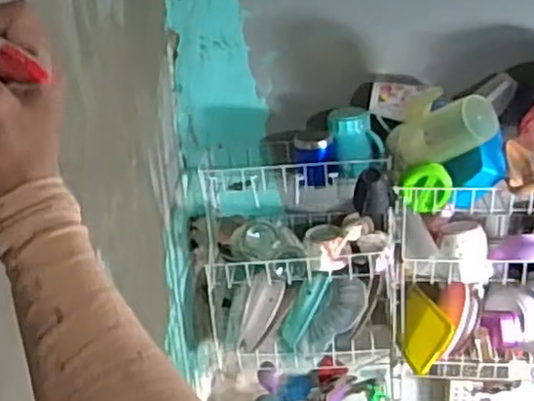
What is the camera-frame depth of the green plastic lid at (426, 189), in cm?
141.4
